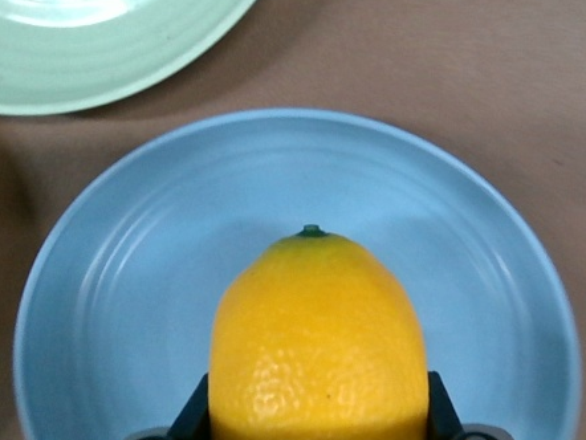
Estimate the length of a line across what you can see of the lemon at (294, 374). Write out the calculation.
Physical size: about 5.7 cm
Endpoints: (210, 374), (426, 374)
Apparent size = 426 - 210 = 216 px
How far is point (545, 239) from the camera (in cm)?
19.2
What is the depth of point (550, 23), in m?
0.18
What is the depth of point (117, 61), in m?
0.16
